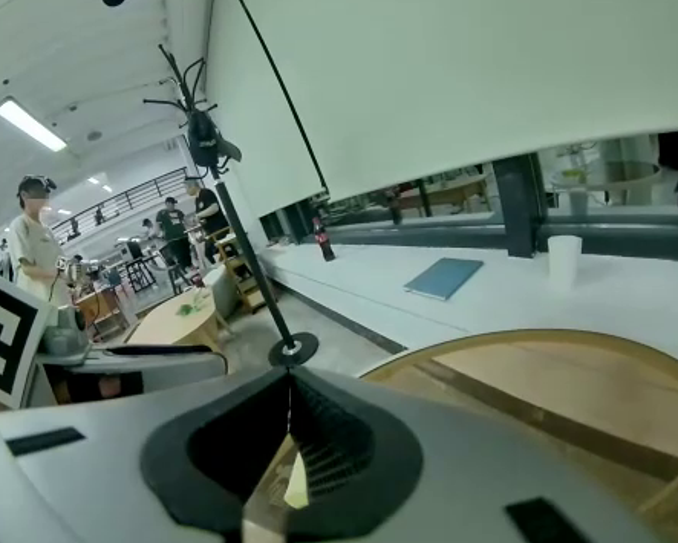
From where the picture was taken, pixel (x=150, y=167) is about 288.9 cm away.
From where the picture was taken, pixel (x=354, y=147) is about 87.9 cm away.
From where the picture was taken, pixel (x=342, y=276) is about 107.9 cm away.
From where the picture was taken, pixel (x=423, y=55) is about 48.0 cm away.
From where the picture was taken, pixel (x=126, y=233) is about 288.3 cm away.
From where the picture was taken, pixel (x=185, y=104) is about 78.3 cm away.
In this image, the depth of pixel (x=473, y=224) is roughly 86.4 cm.
